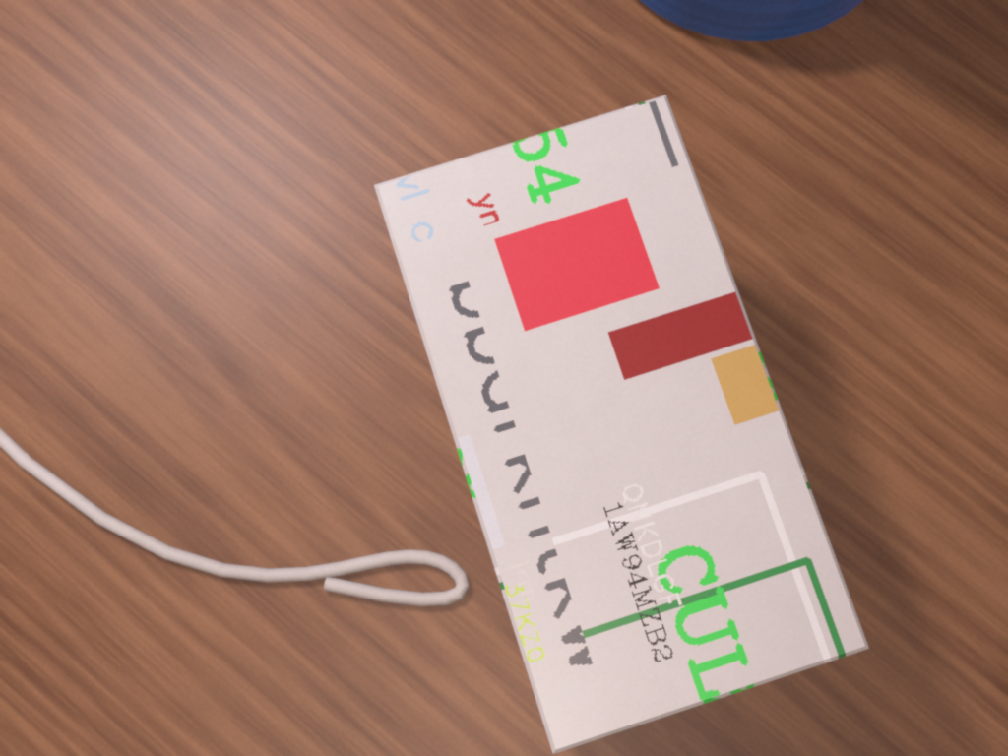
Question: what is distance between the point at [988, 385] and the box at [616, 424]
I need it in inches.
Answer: 5.4 inches

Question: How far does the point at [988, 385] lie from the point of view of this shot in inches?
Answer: 11.8 inches

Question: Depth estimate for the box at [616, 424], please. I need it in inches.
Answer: 8.8 inches

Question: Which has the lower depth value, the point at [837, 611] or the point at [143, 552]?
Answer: The point at [837, 611]

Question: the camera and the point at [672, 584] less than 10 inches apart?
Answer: Yes

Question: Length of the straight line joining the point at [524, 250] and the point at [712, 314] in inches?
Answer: 1.7 inches

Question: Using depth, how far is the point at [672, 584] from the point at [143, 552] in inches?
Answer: 6.1 inches

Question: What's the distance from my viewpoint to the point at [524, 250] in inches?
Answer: 9.1 inches

